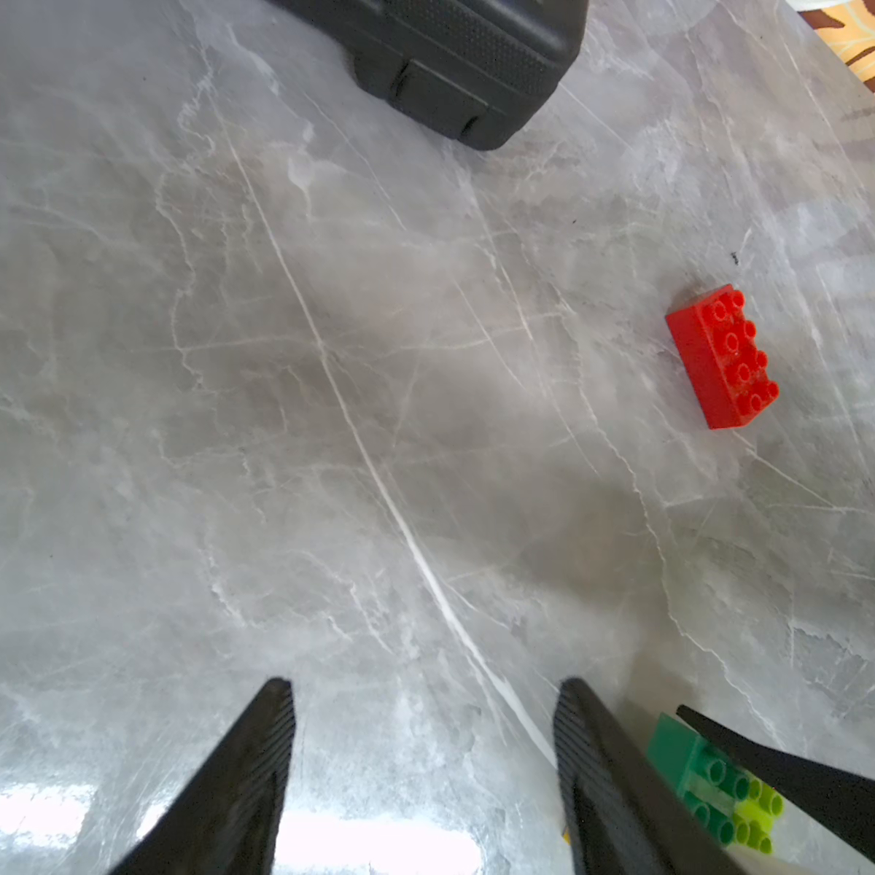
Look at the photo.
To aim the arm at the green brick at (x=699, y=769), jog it 10.7 cm right and 10.7 cm down.
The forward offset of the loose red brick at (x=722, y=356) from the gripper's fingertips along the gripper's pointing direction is 17.8 cm.
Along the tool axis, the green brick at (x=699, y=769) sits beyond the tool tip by 5.2 cm.
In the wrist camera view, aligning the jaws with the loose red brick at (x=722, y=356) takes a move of 15.3 cm right and 0.7 cm up.
